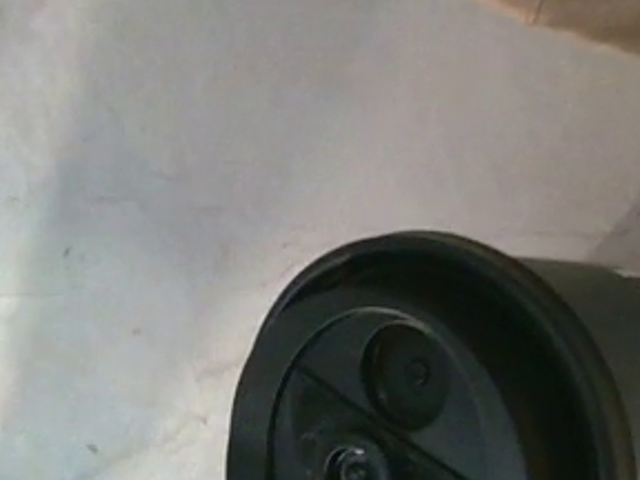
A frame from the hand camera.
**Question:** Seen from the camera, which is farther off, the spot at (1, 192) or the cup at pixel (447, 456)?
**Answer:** The spot at (1, 192).

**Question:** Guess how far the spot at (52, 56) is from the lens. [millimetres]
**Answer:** Approx. 434 mm.

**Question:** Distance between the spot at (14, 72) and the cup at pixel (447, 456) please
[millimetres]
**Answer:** Approx. 371 mm.

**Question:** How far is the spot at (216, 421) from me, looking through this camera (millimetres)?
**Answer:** Approx. 369 mm.

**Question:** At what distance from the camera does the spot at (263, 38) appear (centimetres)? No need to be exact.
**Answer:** Approx. 34 cm.

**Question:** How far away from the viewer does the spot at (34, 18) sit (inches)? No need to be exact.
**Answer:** Approx. 17 in.

